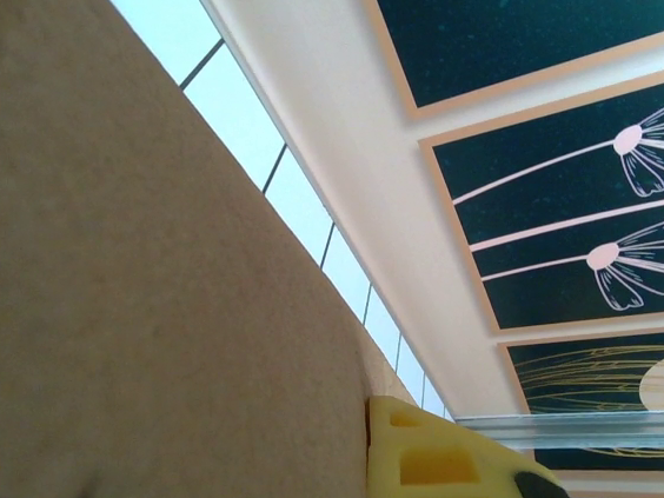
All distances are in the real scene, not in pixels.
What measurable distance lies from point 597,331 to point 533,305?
0.098 metres

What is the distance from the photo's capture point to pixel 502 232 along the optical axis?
50.1 cm

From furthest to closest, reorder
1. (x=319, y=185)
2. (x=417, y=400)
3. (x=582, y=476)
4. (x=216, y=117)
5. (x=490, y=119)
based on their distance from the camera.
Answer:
(x=582, y=476) → (x=417, y=400) → (x=319, y=185) → (x=490, y=119) → (x=216, y=117)

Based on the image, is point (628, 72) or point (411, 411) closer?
point (411, 411)

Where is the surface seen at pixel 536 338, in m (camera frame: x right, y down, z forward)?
(0.279, 0.122, 0.624)

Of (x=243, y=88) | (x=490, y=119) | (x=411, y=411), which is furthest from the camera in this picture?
(x=490, y=119)

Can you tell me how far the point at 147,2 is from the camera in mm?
297

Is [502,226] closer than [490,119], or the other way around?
[490,119]

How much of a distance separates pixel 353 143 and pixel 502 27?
162 millimetres

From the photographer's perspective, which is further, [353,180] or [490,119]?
[353,180]

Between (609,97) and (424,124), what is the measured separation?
0.504ft

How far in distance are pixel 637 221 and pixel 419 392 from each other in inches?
13.21

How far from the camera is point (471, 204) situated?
0.481 m

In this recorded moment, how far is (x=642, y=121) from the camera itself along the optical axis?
0.385 m

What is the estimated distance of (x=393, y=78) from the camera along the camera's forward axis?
0.400m

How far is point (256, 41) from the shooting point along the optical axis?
39.1cm

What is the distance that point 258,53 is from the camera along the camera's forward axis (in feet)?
1.299

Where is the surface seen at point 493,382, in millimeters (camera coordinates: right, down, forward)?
(255, 209, 721)

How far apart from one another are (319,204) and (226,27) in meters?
0.173

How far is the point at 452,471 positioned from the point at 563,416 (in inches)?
31.87

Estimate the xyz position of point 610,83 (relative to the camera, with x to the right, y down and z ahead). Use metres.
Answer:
(0.226, -0.135, 0.368)

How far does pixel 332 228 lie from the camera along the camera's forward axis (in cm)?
47.4

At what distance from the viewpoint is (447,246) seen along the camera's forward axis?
529 millimetres
